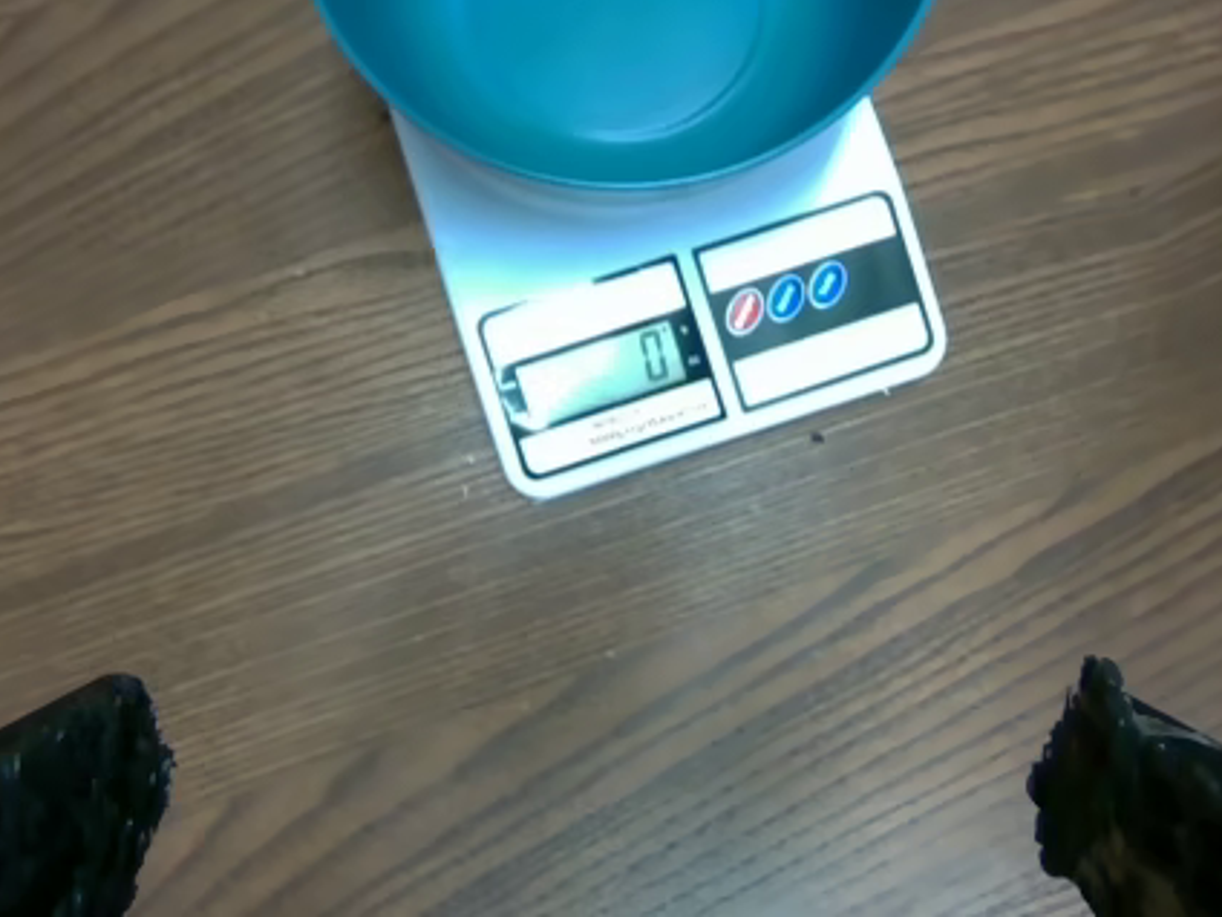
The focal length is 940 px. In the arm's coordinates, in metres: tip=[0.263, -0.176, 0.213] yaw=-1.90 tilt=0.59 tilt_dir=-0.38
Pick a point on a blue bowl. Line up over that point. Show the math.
Blue bowl: pixel (623, 33)
Spot straight below the gripper: (598, 589)
Gap right in the picture ≈ 0.007 m
Gap up in the picture ≈ 0.175 m
Picture right, in the arm's axes = (cos(yaw), sin(yaw)) = (cos(-1.90), sin(-1.90)) = (-0.323, -0.946)
Picture up, in the arm's axes = (-sin(yaw), cos(yaw)) = (0.946, -0.323)
Move = gap right · picture right + gap up · picture up = 0.007 · (-0.323, -0.946) + 0.175 · (0.946, -0.323) = (0.163, -0.063) m
Goal = tip + move = (0.263, -0.176) + (0.163, -0.063) = (0.426, -0.239) m
Distance to move = √(0.163² + (-0.063)²) = 0.175 m
Already lined up (within 0.02 m)? 0.175 ≥ 0.02, so no
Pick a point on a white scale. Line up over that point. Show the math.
White scale: pixel (687, 312)
Spot straight below the gripper: (598, 589)
Gap right in the picture ≈ 0.029 m
Gap up in the picture ≈ 0.089 m
Picture right, in the arm's axes = (cos(yaw), sin(yaw)) = (cos(-1.90), sin(-1.90)) = (-0.323, -0.946)
Picture up, in the arm's axes = (-sin(yaw), cos(yaw)) = (0.946, -0.323)
Move = gap right · picture right + gap up · picture up = 0.029 · (-0.323, -0.946) + 0.089 · (0.946, -0.323) = (0.075, -0.056) m
Goal = tip + move = (0.263, -0.176) + (0.075, -0.056) = (0.338, -0.232) m
Distance to move = √(0.075² + (-0.056)²) = 0.094 m
Already lined up (within 0.02 m)? 0.094 ≥ 0.02, so no
